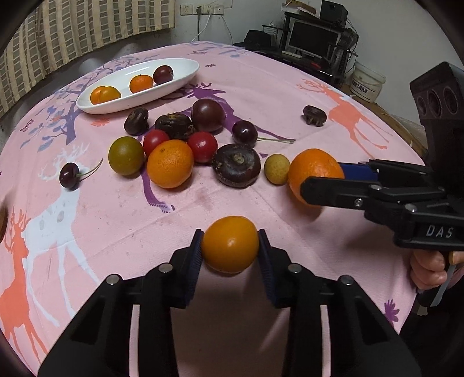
Side to side, the width of the smooth orange at (229,242) is about 34 mm.
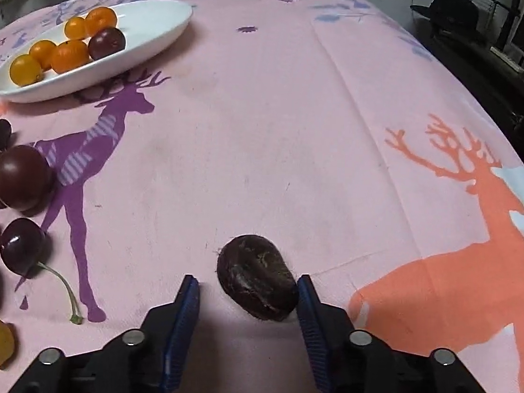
Side to side, the width of the dark brown chestnut-like fruit at (252,272) is about 36 mm.
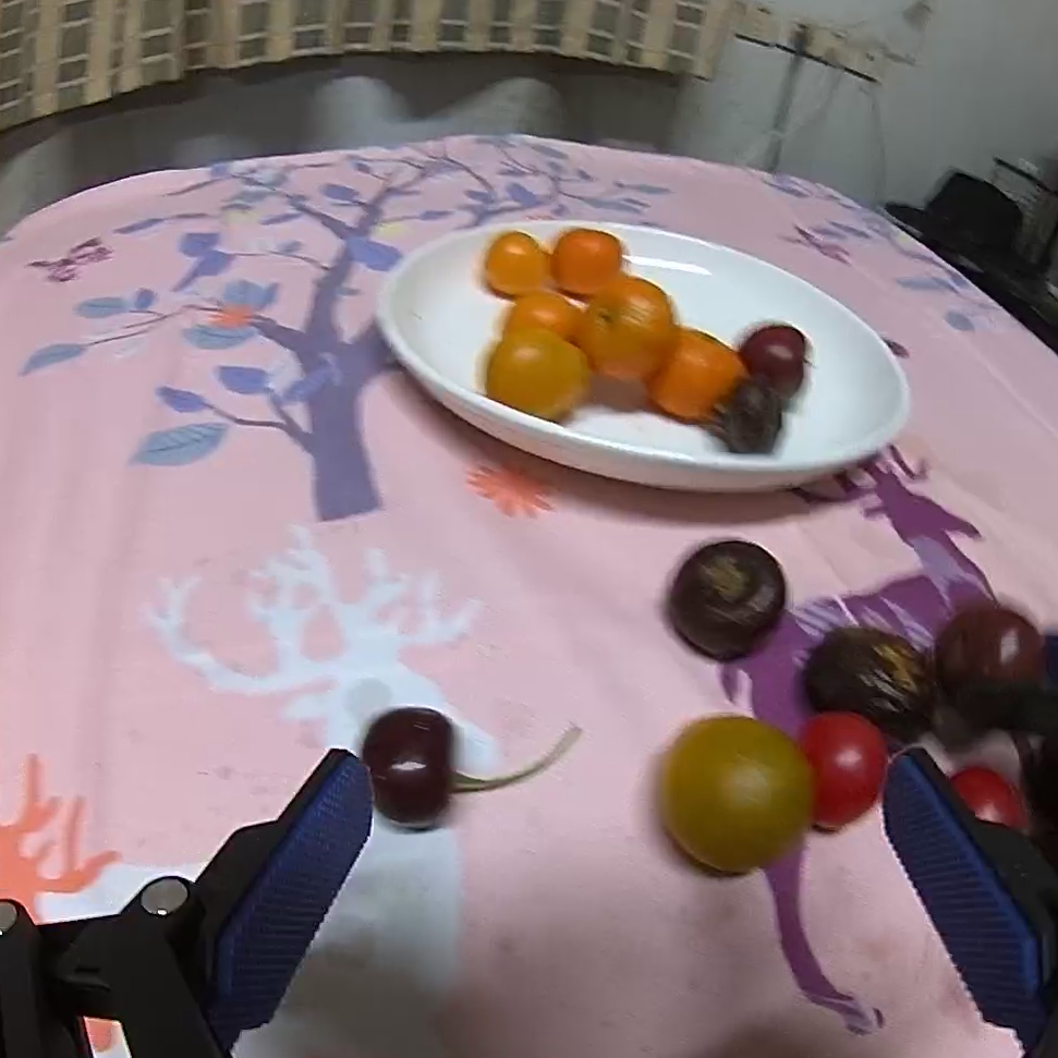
Side to side, the width of the dark purple fruit at (729,590) is about 34 mm.
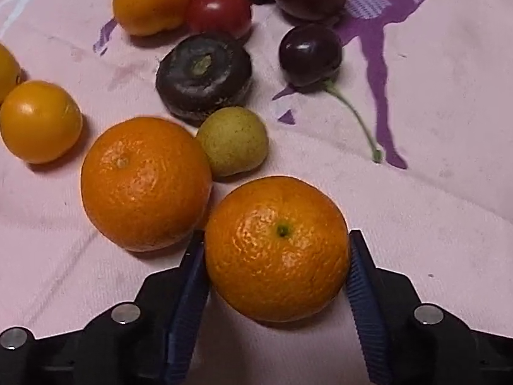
Side to side, the width of the smooth orange fruit at (277,252) is about 40 mm.
